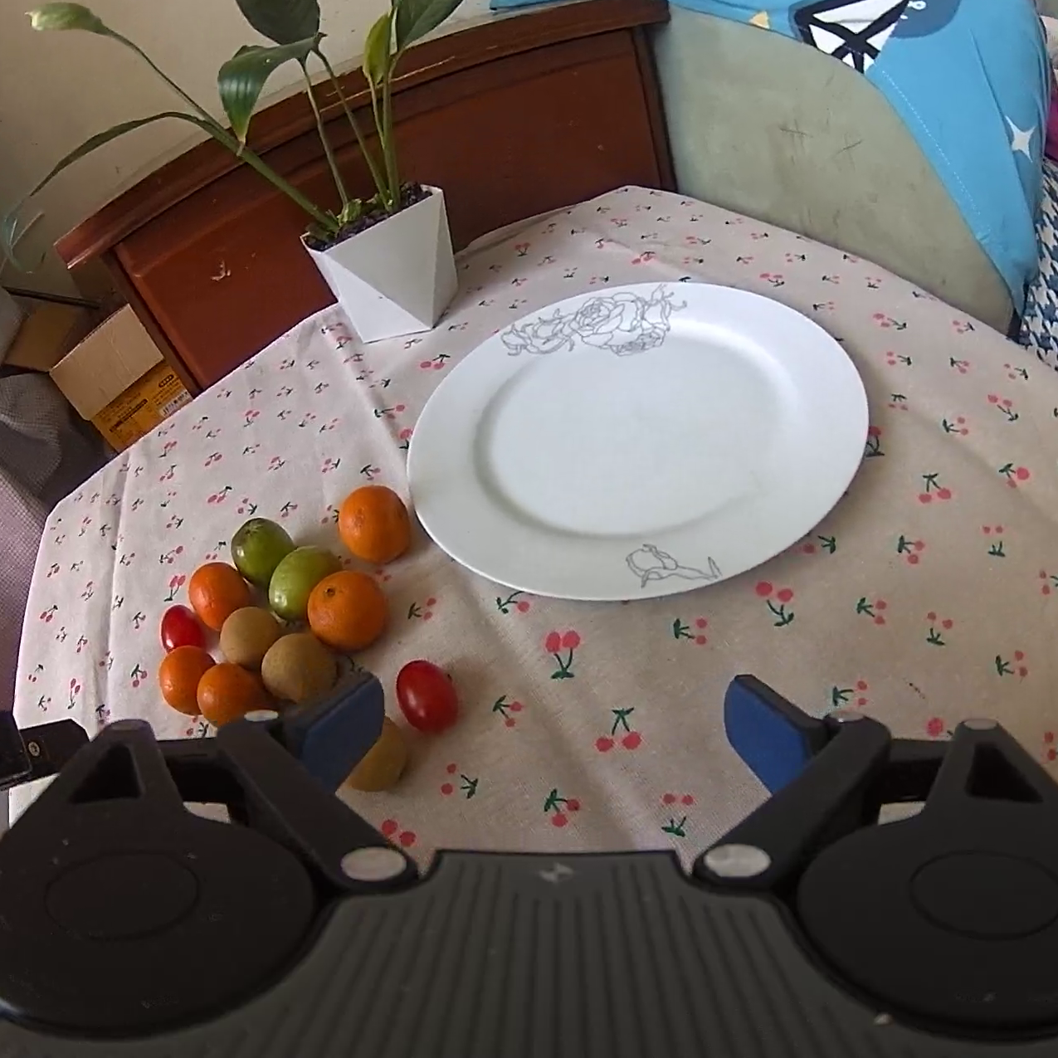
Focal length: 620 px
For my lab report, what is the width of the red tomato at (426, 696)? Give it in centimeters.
1.9 centimeters
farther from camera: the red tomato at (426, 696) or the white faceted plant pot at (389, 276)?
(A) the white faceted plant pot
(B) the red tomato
(A)
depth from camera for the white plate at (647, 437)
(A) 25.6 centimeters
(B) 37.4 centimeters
(A)
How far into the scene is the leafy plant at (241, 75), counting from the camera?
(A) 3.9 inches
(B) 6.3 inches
(B)
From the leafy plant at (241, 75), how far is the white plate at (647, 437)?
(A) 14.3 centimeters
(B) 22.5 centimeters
(B)
